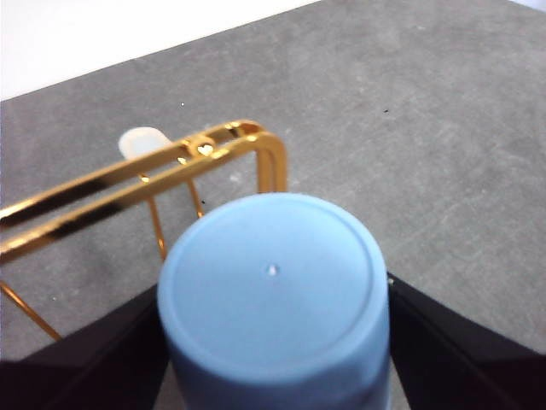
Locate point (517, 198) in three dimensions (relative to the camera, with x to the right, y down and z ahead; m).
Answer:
(0.201, -0.006, 0.329)

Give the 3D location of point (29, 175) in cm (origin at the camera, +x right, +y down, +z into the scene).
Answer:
(-23.3, -2.8, 36.2)

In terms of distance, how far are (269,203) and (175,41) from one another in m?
0.492

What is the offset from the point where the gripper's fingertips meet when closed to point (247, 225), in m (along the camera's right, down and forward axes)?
(-0.010, -0.024, -0.018)

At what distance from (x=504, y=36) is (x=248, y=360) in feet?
1.963

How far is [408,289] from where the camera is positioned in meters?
0.115

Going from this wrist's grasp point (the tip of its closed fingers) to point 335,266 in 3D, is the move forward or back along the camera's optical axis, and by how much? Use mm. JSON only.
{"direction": "back", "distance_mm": 30}

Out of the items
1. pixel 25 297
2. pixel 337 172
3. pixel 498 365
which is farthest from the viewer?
pixel 337 172

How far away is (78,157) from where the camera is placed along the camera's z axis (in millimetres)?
377

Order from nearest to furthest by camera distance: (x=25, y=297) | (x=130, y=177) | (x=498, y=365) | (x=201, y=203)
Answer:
(x=498, y=365) → (x=130, y=177) → (x=25, y=297) → (x=201, y=203)

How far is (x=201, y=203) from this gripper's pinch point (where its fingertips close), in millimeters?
223

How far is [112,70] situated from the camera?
0.486m

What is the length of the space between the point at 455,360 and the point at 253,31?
549 millimetres

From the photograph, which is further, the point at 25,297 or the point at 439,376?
the point at 25,297

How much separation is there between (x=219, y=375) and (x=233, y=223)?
0.132 feet

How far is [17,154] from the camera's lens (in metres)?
0.382

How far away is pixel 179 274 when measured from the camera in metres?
0.096

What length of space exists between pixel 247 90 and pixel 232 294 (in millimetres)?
392

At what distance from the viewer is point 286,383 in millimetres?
77

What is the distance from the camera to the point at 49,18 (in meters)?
0.431

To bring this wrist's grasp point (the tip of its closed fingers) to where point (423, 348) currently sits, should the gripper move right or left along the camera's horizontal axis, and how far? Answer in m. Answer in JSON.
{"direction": "right", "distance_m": 0.035}

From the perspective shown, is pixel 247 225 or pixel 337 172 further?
pixel 337 172

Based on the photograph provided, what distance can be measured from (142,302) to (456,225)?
0.274 meters

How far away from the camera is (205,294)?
0.091 m

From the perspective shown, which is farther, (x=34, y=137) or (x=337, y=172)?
(x=34, y=137)

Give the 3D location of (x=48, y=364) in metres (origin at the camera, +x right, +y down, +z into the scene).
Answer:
(-0.043, 0.029, 0.072)

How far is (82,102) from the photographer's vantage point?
1.444ft
